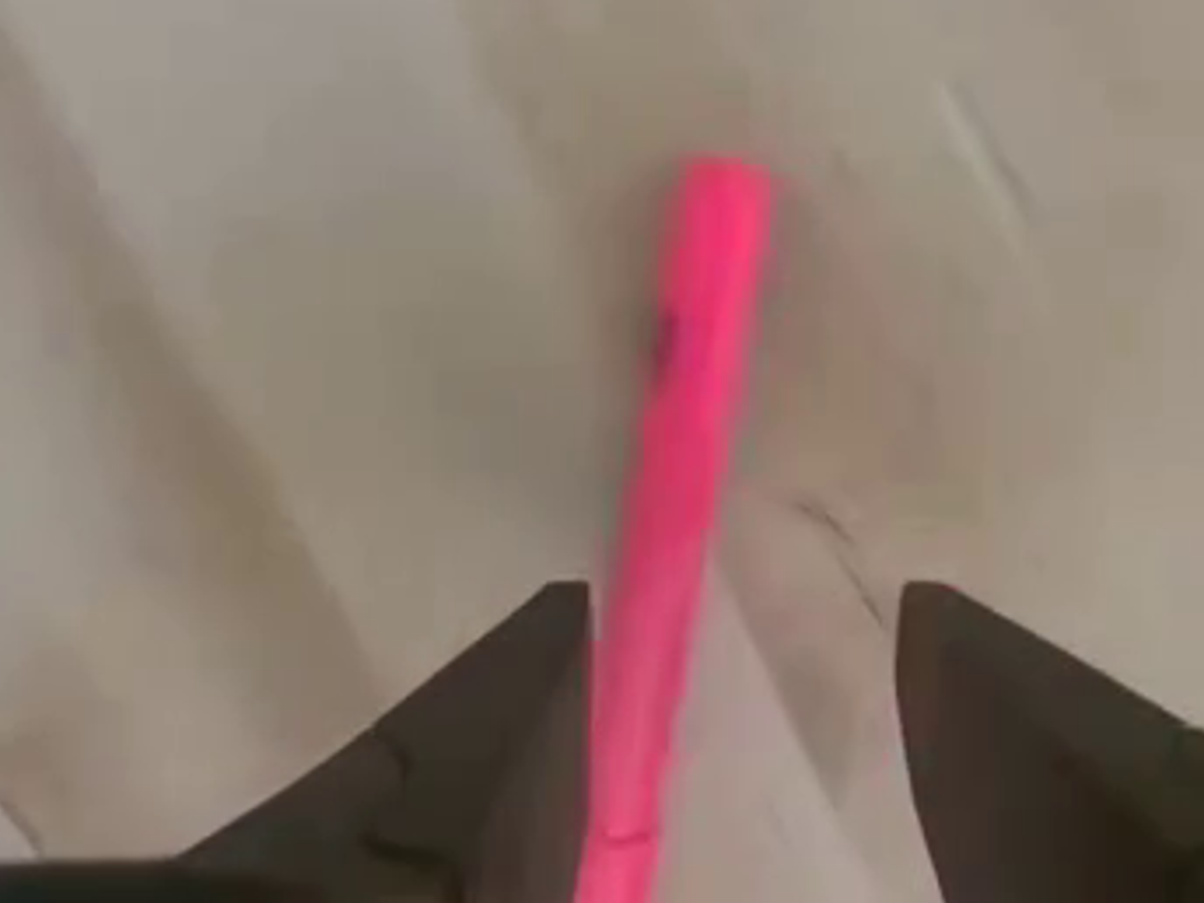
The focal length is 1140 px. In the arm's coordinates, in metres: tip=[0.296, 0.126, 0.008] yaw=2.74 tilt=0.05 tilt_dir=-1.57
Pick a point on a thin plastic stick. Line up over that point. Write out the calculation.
Thin plastic stick: pixel (666, 558)
Where the gripper would land: (745, 544)
Offset right in the picture ≈ -0.009 m
Offset up in the picture ≈ -0.001 m
Picture right, in the arm's axes = (cos(yaw), sin(yaw)) = (cos(2.74), sin(2.74)) = (-0.920, 0.391)
Picture up, in the arm's axes = (-sin(yaw), cos(yaw)) = (-0.391, -0.920)
Move = offset right × picture right + offset up × picture up = -0.009 × (-0.920, 0.391) + (-0.001) × (-0.391, -0.920) = (0.009, -0.003) m
New position = tip + move = (0.296, 0.126) + (0.009, -0.003) = (0.305, 0.123) m
Distance to move = √(0.009² + (-0.003)²) = 0.009 m
Lined up already (within 0.02 m)? 0.009 < 0.02, so yes
